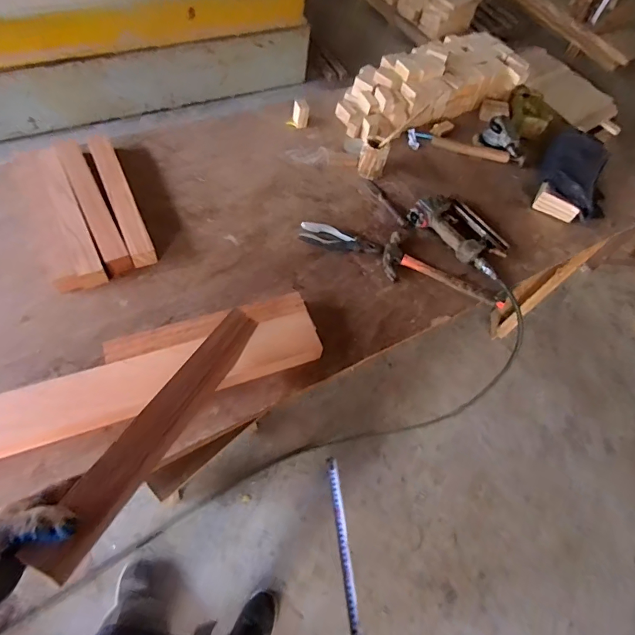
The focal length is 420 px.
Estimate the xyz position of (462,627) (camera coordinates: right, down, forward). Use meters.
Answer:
(0.425, 0.909, 1.234)

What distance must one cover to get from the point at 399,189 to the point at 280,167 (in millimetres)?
320

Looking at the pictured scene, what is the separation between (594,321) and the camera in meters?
1.944

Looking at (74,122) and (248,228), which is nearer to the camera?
(248,228)

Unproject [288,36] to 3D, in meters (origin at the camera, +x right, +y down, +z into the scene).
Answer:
(-0.156, -1.510, 2.255)

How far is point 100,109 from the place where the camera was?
2165mm

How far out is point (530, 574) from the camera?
52.80 inches

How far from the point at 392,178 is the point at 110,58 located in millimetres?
1720

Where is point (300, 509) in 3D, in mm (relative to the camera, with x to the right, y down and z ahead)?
(-57, 631, 1384)

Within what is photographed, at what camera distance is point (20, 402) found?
703 mm

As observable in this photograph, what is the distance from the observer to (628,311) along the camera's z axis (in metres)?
1.880

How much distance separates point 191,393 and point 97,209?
585 mm

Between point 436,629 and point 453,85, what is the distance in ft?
5.145

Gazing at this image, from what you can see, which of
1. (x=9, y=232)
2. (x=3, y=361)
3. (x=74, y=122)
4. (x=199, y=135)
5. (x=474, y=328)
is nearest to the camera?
(x=3, y=361)

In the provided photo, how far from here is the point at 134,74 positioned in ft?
6.960

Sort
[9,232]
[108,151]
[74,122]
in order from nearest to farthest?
[9,232] < [108,151] < [74,122]

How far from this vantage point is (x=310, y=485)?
141.7 cm

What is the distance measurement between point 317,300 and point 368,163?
41.0cm

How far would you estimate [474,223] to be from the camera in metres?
1.059

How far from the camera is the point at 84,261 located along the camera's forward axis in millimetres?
835

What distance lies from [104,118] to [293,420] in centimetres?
187.3

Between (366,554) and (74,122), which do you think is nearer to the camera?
(366,554)
